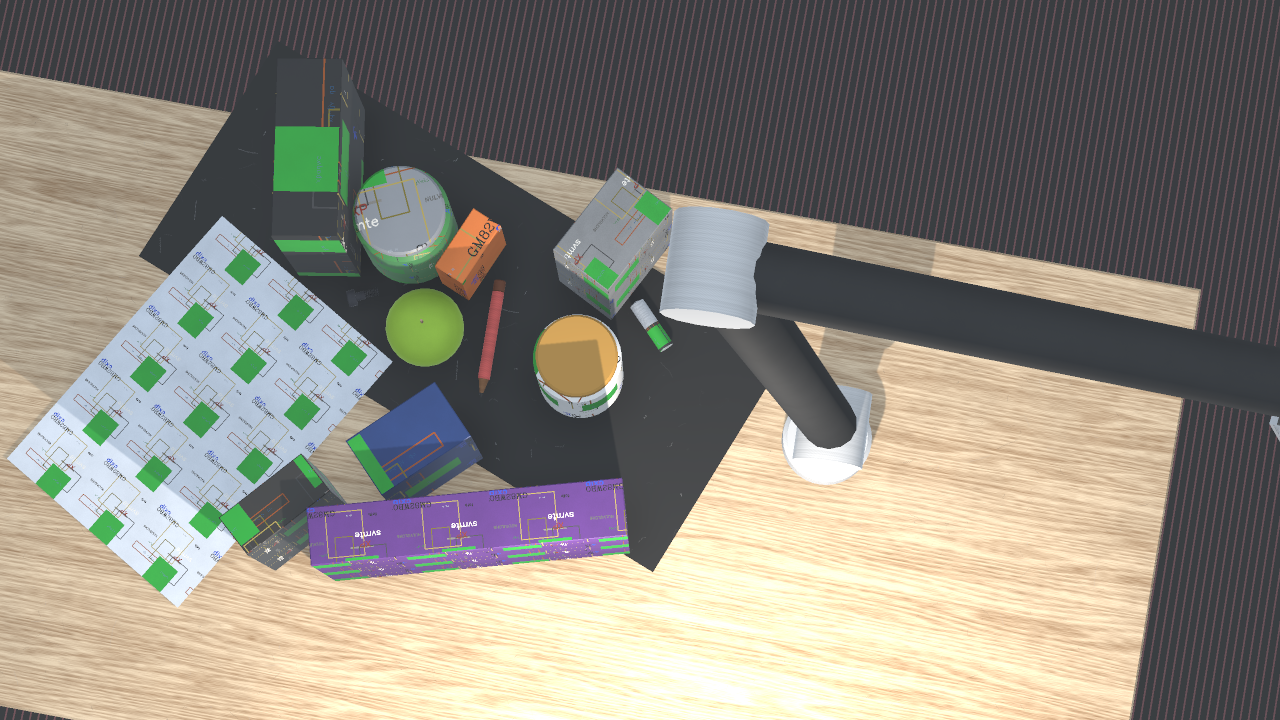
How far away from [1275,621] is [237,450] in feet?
4.488

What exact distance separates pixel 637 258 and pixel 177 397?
1.503 feet

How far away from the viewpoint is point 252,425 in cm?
272.7

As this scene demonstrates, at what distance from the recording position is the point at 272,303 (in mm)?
2743

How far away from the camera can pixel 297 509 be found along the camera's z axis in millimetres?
2532

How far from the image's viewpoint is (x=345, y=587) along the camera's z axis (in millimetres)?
2708

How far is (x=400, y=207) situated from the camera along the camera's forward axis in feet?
8.572

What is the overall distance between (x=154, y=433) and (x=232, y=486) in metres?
0.087

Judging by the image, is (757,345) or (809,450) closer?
(757,345)

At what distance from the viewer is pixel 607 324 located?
2.739m

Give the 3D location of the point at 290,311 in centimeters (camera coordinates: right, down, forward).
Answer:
(-32.2, -4.5, 274.2)

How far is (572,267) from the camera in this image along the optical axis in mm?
2599

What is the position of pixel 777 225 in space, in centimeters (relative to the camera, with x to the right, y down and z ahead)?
(12.7, -12.4, 275.3)

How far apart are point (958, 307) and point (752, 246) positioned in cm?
14.6

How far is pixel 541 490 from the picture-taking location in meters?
2.521

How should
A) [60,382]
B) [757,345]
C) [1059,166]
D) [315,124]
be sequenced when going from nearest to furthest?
1. [757,345]
2. [315,124]
3. [60,382]
4. [1059,166]

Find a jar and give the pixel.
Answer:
[404, 223]

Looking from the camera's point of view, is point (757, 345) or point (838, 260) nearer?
point (838, 260)
